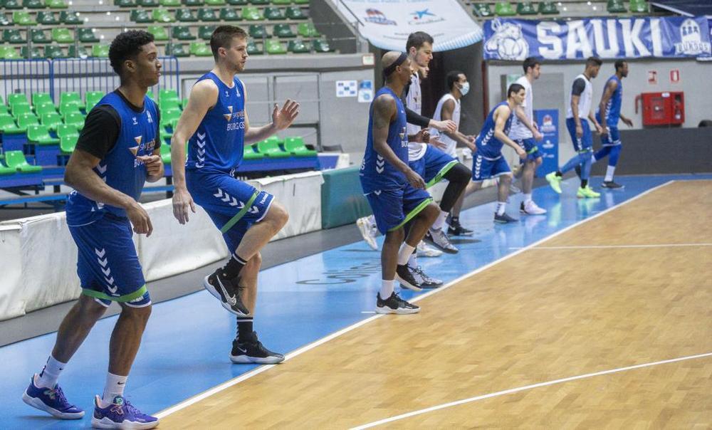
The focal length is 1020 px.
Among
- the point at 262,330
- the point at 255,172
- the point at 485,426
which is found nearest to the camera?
the point at 485,426

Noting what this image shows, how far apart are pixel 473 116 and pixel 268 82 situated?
6548 millimetres

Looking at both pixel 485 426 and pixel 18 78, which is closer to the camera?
pixel 485 426

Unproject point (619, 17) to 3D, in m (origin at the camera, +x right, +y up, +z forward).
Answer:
(6.41, 4.81, 24.94)

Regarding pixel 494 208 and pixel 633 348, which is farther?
pixel 494 208

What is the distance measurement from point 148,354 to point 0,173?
9.17 metres

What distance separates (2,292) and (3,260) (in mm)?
249

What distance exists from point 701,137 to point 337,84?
26.0ft

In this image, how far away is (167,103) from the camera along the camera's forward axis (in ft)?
61.3

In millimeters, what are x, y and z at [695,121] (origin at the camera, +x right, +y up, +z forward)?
(8470, 2337, 25562)

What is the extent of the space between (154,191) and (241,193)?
11514mm

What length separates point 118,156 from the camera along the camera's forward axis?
4875 millimetres

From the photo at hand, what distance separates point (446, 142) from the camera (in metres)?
12.1

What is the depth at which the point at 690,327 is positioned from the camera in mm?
6793

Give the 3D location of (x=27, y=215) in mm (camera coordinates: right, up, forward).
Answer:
(-5155, -6, 16062)

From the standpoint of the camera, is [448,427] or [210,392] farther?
[210,392]

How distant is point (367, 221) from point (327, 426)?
21.7 feet

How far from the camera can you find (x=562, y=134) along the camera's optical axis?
25.1 metres

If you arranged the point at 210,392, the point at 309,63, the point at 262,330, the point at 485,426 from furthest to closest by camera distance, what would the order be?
the point at 309,63 → the point at 262,330 → the point at 210,392 → the point at 485,426

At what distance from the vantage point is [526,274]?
30.7 ft

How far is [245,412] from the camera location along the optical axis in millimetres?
5109

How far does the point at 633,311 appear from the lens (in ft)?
24.3

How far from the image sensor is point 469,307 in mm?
7867
